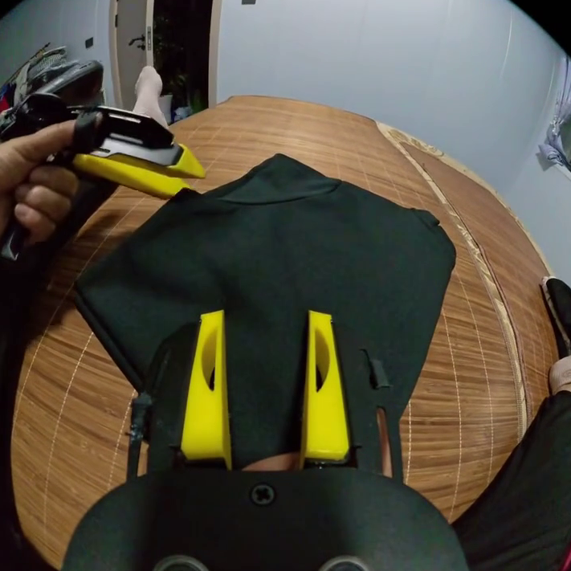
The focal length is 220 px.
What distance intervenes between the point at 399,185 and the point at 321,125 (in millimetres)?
529

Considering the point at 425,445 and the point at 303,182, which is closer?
the point at 425,445

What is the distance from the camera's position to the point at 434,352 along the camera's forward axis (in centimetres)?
25.9

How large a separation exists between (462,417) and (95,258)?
1.846 feet

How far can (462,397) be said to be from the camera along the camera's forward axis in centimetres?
22.2

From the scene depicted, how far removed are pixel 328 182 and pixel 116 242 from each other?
0.368 metres

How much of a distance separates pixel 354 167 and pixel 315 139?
0.219 m

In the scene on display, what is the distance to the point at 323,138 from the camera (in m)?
0.718

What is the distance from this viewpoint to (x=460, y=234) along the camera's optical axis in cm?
48.4

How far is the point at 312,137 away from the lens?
2.293 feet

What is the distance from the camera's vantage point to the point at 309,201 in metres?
0.342

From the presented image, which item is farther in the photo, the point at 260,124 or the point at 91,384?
the point at 260,124

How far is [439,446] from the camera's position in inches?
7.15

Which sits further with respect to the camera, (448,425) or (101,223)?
(101,223)

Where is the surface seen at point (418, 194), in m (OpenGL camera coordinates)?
(0.377, 0.271, -0.565)

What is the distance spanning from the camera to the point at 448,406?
0.213 metres

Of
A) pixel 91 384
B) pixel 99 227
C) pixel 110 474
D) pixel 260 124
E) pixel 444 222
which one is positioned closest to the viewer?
pixel 110 474

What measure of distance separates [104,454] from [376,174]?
0.782m

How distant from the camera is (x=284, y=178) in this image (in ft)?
1.226

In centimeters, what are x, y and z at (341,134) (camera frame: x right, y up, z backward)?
(23.4, 62.4, -81.1)

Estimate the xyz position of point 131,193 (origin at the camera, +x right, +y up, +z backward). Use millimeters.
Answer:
(-301, 197, -371)

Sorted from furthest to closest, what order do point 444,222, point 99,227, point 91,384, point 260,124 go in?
point 260,124, point 444,222, point 99,227, point 91,384

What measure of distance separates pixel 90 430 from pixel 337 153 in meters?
0.816
